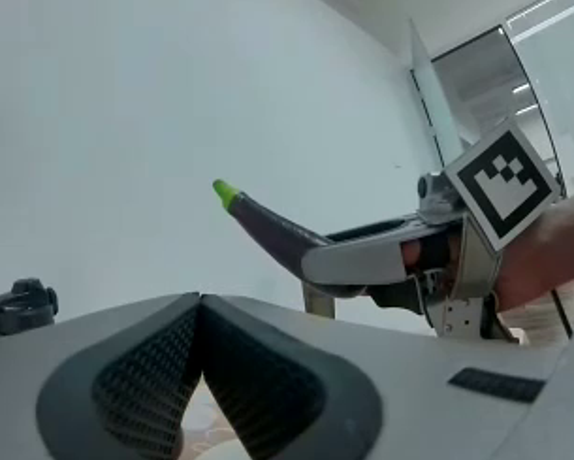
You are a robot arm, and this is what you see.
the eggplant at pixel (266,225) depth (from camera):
10.4 in
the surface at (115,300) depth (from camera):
22.0 in
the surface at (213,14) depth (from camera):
32.3 in
